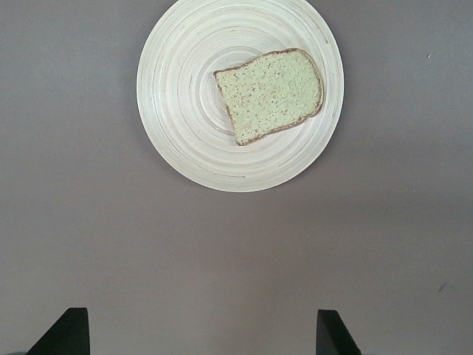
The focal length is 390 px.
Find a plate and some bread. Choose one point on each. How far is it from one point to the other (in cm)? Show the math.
Plate: pixel (231, 21), depth ≈ 56.1 cm
Bread: pixel (271, 92), depth ≈ 56.7 cm
Difference across the image ≈ 11.8 cm
Depth difference = 56.7 − 56.1 = 0.6 cm
Straight-line distance = √(difference across the image² + depth difference²) = √(11.8² + 0.6²) = 11.8 cm
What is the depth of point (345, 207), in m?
0.633
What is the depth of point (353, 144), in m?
0.611
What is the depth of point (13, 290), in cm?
69.8
